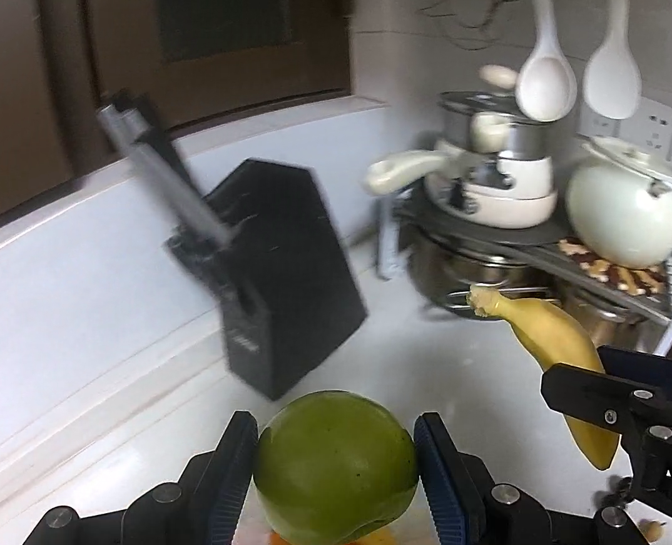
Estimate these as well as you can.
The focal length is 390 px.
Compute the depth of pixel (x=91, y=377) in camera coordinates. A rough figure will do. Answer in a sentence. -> Pixel (x=91, y=377) has a depth from the camera of 0.34 meters.
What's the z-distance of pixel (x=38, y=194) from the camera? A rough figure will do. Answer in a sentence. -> The depth of pixel (x=38, y=194) is 0.26 meters.
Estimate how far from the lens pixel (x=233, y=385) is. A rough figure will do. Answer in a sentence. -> Relative to the camera, pixel (x=233, y=385) sits at a depth of 0.42 meters.
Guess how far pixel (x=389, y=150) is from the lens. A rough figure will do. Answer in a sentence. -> Pixel (x=389, y=150) lies at roughly 0.54 meters from the camera.
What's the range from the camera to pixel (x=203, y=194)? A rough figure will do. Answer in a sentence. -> The camera sees pixel (x=203, y=194) at a depth of 0.25 meters.
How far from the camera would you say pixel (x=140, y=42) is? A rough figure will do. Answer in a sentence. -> In camera coordinates, pixel (x=140, y=42) has a depth of 0.31 meters.
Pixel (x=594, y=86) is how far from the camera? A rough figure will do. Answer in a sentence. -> In this image, the depth of pixel (x=594, y=86) is roughly 0.33 meters.
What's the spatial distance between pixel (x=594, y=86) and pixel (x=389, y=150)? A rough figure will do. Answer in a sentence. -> Measured in 3D, the distance from pixel (x=594, y=86) to pixel (x=389, y=150) is 0.30 meters.
